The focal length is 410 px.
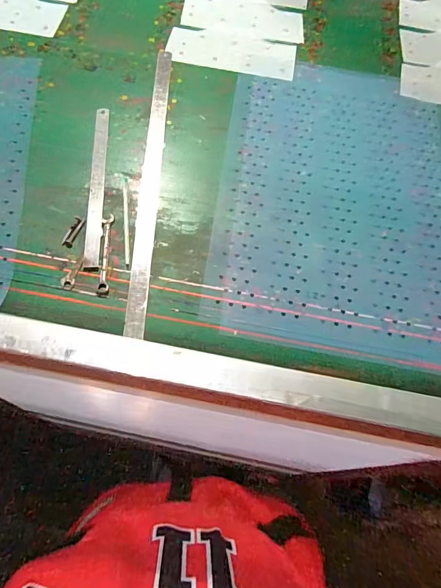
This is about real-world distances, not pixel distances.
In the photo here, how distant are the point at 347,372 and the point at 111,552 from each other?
1.323 ft

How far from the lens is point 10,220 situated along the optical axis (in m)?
0.65

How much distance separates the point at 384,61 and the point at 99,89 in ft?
2.07

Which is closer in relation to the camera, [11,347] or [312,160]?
[11,347]

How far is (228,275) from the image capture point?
678 millimetres

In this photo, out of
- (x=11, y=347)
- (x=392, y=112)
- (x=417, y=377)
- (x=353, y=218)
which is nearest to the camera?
(x=11, y=347)

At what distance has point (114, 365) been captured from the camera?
11.39 inches

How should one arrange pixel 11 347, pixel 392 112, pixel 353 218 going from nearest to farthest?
pixel 11 347 < pixel 353 218 < pixel 392 112

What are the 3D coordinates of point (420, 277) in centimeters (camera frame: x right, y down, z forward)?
(33.8, -3.7, 72.3)

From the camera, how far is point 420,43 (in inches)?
34.62

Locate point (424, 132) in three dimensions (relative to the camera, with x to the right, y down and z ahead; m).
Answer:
(0.413, -0.334, 0.808)

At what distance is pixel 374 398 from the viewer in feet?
0.97

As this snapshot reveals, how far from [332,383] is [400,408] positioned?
0.04 metres

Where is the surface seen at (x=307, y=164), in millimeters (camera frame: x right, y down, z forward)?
(168, -255, 766)

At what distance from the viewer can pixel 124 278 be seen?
2.152ft

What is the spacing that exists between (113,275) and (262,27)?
66.6 cm

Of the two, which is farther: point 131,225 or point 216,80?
point 216,80

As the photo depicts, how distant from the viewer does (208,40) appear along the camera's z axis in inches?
32.19

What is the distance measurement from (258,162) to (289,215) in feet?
0.40

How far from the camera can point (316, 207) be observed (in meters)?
0.74

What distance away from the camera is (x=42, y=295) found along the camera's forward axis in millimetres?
603

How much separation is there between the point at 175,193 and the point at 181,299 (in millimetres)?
195
